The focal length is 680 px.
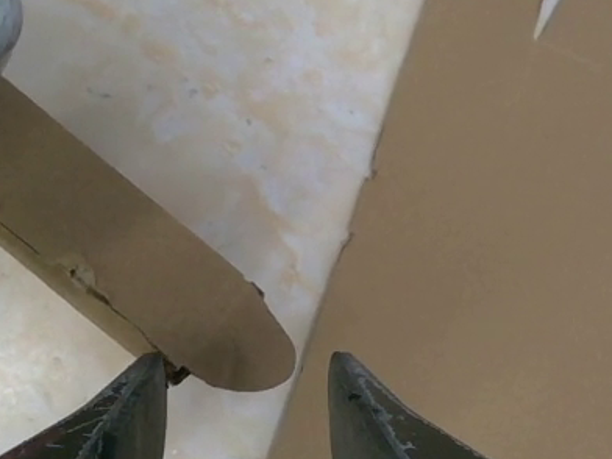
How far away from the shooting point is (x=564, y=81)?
1.153 ft

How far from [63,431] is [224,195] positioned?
212 mm

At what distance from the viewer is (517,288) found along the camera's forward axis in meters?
0.323

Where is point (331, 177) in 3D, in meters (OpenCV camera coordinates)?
(0.011, -0.024, 0.315)

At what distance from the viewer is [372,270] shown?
308mm

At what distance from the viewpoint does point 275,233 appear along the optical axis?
0.303 m

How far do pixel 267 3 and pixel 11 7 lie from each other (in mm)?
263

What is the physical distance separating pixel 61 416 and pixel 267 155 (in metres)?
0.144

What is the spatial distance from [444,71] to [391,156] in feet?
0.174

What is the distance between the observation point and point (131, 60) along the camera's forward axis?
30.5 centimetres

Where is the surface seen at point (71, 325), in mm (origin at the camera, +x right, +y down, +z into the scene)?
(-98, 40, 275)

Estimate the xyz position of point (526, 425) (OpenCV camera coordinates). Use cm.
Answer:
(10.1, 9.0, 31.0)

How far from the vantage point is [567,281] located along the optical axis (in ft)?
1.081

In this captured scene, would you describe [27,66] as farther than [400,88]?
No

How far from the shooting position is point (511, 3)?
13.86 inches

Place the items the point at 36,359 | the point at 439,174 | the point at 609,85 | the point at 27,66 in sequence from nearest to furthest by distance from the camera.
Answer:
the point at 36,359 < the point at 27,66 < the point at 439,174 < the point at 609,85

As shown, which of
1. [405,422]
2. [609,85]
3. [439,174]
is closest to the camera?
[405,422]

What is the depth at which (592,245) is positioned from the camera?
1.104 feet

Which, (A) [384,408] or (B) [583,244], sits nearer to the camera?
(A) [384,408]

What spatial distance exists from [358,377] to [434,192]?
209 mm

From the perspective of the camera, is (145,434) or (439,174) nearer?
(145,434)

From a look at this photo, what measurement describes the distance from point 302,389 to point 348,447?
0.572 ft

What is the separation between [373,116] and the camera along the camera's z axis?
1.070 ft
